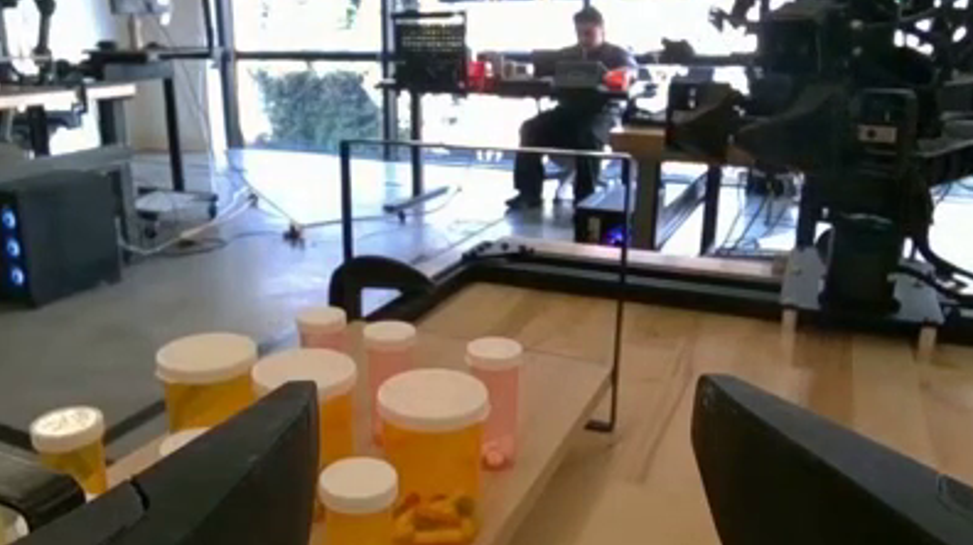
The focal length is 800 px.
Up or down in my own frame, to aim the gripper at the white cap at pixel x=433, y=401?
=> down
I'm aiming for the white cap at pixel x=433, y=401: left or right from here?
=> left
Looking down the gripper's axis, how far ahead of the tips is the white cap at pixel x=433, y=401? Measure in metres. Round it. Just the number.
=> 0.19
